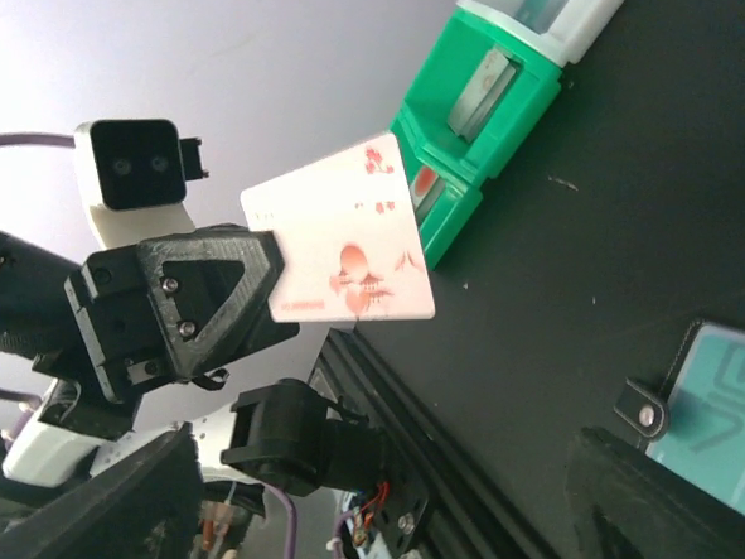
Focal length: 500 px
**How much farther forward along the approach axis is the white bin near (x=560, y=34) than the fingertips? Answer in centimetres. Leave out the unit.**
37.7

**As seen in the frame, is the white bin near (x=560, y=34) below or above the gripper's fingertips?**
Above

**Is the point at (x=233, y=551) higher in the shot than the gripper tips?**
No

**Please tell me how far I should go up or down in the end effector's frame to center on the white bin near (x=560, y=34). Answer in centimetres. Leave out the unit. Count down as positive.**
-7.9

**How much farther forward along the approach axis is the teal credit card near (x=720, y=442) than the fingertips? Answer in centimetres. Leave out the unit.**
9.8

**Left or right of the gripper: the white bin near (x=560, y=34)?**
right

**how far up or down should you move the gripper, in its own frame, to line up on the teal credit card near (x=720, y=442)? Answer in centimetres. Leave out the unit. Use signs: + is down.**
8.9

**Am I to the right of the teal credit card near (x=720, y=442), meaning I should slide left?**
No

